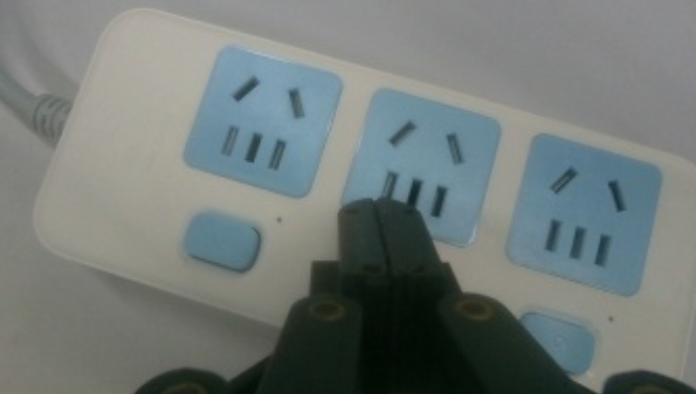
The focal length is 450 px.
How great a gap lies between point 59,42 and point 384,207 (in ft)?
0.42

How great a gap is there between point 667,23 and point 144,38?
16.7cm

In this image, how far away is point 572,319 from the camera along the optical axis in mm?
109

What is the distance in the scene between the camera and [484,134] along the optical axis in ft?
0.38

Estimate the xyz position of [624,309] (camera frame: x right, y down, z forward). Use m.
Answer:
(0.067, 0.027, 0.110)

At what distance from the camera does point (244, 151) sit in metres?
0.12

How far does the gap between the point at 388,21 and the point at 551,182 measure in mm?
78

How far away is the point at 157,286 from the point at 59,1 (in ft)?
0.37

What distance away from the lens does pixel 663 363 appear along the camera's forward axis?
109 mm

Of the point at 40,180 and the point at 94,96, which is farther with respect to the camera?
the point at 40,180

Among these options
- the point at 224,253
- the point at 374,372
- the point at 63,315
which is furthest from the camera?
the point at 63,315

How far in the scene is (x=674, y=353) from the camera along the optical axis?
0.11m

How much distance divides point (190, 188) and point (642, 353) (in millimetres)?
117

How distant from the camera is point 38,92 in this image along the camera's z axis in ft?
0.48

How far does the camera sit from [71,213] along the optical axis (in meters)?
0.11

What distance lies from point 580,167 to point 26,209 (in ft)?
0.54

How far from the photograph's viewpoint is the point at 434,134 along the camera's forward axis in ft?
0.38

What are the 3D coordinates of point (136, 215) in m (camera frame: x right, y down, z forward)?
(-0.053, 0.005, 0.112)

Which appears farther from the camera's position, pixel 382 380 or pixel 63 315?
pixel 63 315

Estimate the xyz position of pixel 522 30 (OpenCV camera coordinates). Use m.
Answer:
(0.058, -0.056, 0.155)

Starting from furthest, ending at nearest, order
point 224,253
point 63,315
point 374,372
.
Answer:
point 63,315 > point 224,253 > point 374,372

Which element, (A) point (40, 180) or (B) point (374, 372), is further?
(A) point (40, 180)

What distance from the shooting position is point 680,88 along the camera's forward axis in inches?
6.01
